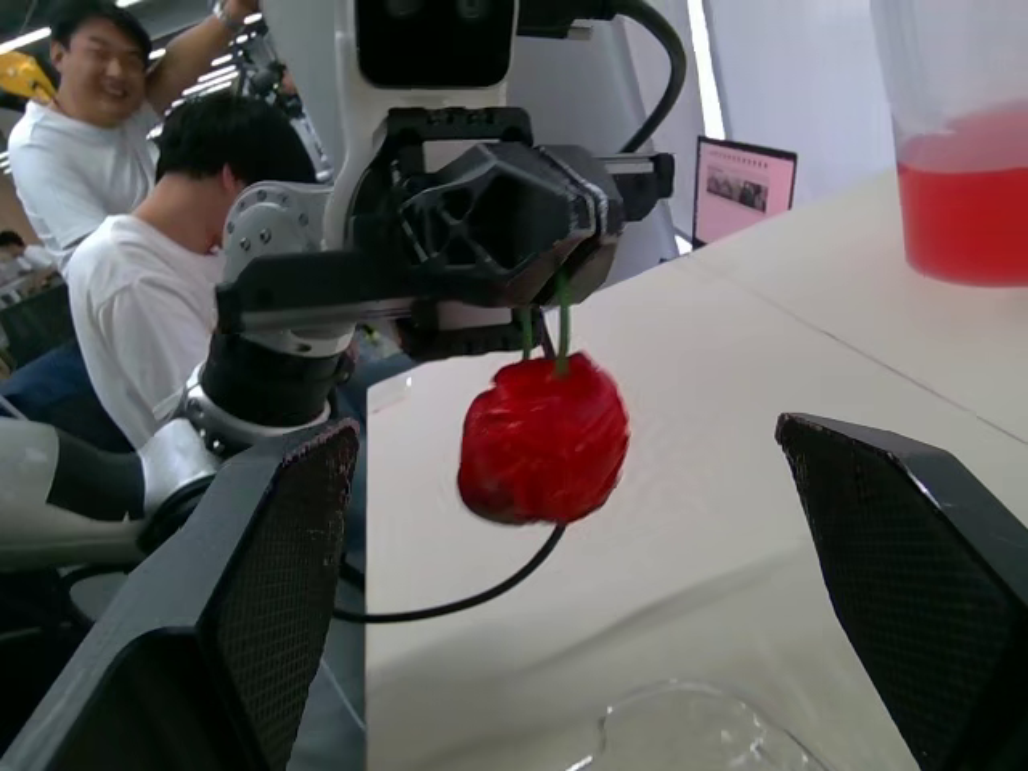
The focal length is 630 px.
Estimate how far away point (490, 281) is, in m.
0.104
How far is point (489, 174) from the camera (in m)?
0.099
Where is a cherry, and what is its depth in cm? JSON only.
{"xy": [545, 439], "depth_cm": 11.4}
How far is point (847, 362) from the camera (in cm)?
45.5
